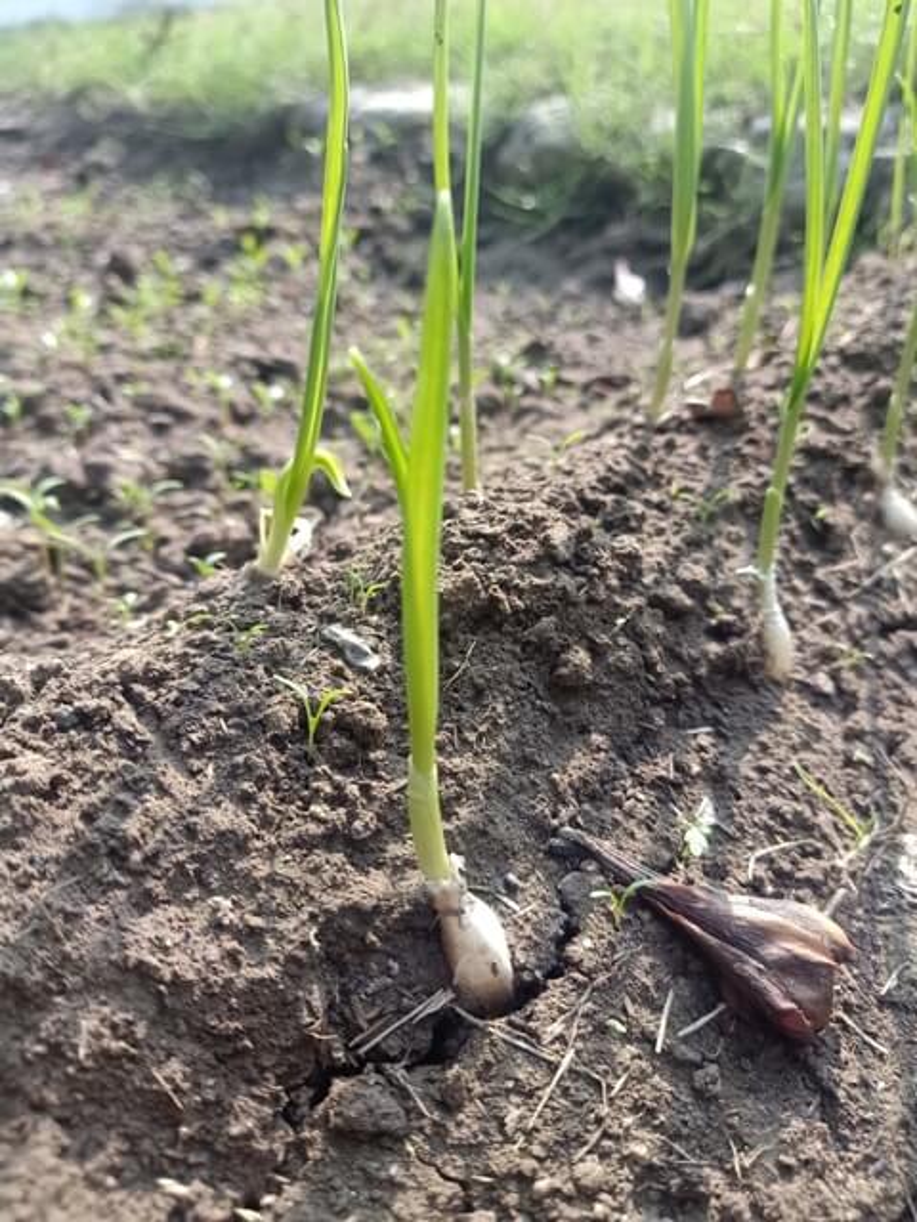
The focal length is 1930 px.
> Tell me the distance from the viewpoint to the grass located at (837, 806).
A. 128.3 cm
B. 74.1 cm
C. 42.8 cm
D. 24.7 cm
C
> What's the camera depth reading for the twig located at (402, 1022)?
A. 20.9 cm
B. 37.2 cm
B
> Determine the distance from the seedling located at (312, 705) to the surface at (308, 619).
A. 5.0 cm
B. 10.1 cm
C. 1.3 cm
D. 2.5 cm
D
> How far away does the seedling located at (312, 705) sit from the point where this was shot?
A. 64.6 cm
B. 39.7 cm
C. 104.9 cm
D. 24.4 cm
B
